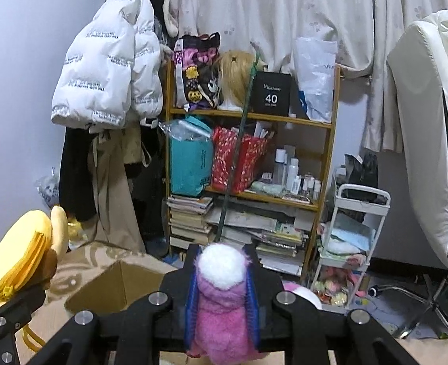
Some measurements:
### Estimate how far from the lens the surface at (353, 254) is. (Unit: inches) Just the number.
30.7

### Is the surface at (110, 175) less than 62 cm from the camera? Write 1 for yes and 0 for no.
0

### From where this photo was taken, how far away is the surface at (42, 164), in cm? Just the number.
100.7

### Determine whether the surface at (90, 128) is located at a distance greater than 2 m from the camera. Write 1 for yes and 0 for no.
0

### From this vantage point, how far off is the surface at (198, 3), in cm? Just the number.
102.3

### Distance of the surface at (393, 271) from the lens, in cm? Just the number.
107.9

